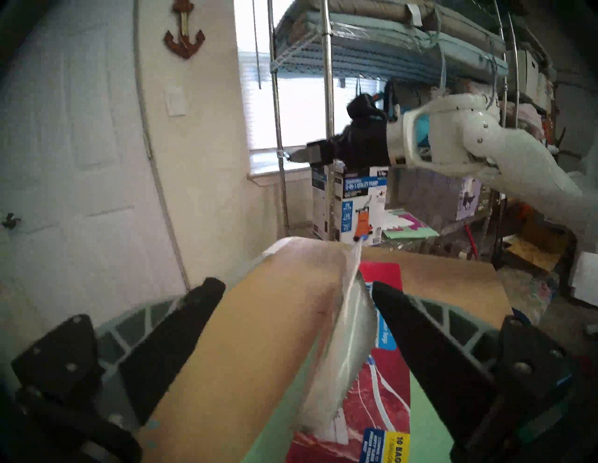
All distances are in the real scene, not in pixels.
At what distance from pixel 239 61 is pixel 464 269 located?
1.134 metres

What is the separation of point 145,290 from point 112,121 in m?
0.792

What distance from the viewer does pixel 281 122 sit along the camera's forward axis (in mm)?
1119

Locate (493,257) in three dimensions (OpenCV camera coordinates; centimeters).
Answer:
(143.2, 20.0, 147.6)

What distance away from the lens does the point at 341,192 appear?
2.518 feet

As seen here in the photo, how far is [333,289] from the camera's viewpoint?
390 millimetres

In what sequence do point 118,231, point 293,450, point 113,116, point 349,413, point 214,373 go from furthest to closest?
point 118,231
point 113,116
point 214,373
point 349,413
point 293,450

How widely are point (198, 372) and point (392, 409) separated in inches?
8.41

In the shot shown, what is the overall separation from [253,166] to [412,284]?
36.99 inches

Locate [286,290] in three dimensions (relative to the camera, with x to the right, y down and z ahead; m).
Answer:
(-0.018, 0.105, 0.391)

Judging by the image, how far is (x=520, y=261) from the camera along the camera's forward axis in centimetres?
144.7

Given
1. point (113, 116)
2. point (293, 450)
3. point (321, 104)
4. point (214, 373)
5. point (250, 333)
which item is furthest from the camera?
point (321, 104)

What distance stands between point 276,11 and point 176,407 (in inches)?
50.61

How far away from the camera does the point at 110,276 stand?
3.168ft

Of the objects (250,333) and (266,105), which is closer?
(250,333)

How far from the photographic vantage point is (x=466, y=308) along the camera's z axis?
0.315m

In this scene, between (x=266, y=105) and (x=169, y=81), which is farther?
(x=266, y=105)

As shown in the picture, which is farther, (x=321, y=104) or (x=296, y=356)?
(x=321, y=104)

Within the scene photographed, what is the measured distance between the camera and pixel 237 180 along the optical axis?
1049mm

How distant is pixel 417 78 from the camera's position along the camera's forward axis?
108.0 cm

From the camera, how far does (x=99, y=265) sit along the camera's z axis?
929 millimetres

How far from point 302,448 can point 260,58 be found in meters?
1.263

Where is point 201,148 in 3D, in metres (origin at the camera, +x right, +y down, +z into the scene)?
(-0.415, -0.353, 0.939)
